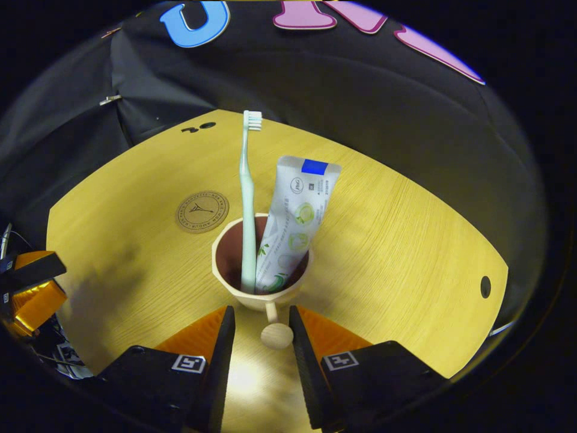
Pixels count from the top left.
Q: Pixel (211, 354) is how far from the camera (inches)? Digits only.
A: 3
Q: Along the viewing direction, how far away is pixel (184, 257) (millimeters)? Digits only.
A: 218
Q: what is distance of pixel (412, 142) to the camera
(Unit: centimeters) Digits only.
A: 28
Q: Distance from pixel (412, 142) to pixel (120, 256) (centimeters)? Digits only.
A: 55
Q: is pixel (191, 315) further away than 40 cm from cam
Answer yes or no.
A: No.
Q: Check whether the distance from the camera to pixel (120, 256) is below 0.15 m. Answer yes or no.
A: No.
